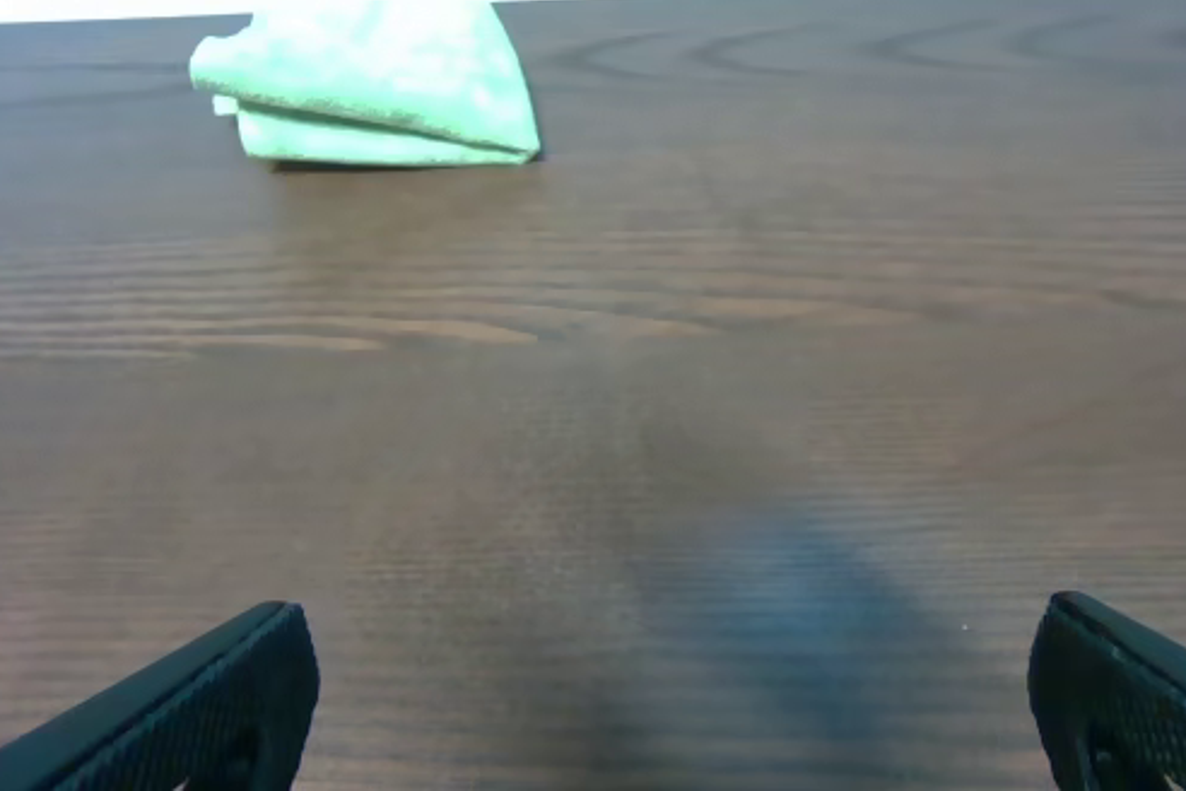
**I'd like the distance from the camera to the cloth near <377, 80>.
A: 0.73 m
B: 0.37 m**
B

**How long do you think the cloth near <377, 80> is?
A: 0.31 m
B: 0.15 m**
B

